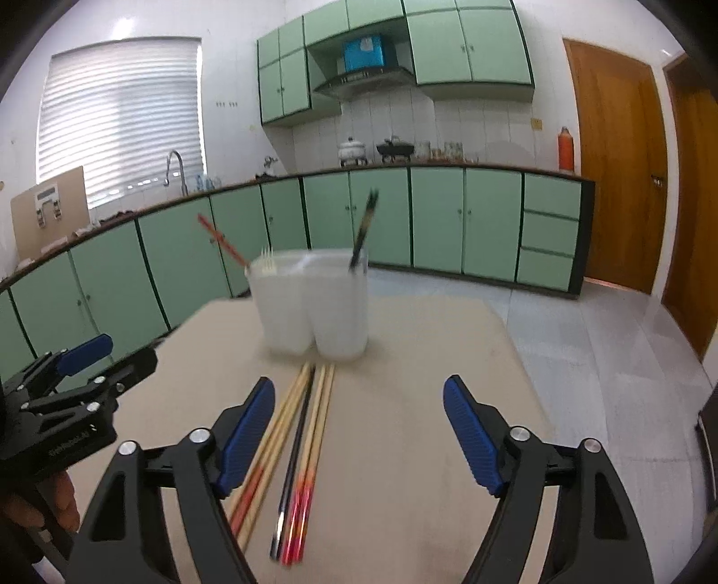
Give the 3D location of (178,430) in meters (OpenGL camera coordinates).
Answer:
(-0.206, -0.142, -0.241)

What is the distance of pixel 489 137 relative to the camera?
1.639 meters

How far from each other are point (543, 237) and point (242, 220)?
1.911 metres

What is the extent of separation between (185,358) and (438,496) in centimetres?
39.7

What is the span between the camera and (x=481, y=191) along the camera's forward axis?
1.430 metres

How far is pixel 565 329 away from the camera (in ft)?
3.759

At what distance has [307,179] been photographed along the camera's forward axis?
6.688 feet

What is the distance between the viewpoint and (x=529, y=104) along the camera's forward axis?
1333 mm

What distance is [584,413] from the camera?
2.266ft

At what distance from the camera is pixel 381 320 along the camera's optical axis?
42.9cm

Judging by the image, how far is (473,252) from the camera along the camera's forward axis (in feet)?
5.376

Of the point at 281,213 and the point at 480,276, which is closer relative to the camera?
the point at 480,276

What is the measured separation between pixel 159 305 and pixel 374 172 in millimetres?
1611

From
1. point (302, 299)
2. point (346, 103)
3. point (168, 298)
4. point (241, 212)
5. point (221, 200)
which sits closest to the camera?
point (302, 299)

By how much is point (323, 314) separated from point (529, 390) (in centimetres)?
25.7

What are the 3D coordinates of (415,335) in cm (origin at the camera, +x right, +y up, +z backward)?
(8.0, -4.2, -38.4)

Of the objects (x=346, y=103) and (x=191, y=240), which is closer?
(x=191, y=240)
